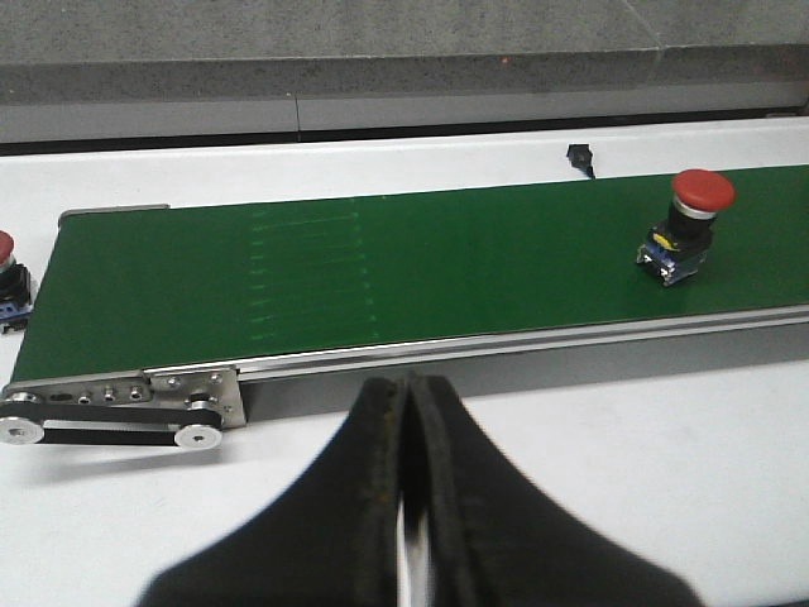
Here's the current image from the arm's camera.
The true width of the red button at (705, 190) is 1.4 inches.
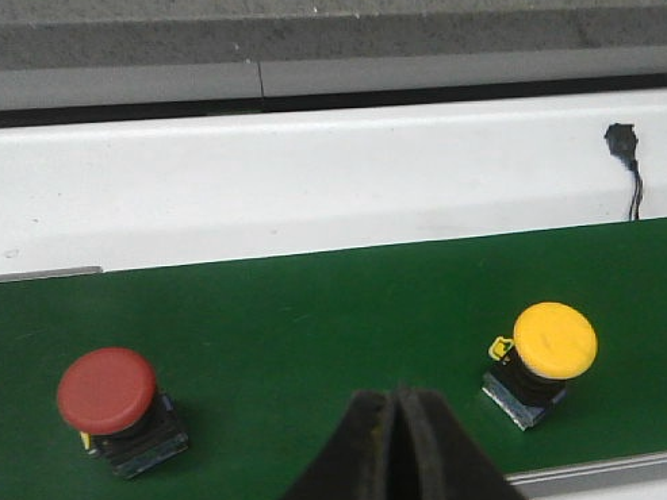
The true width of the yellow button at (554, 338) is 1.6 inches.
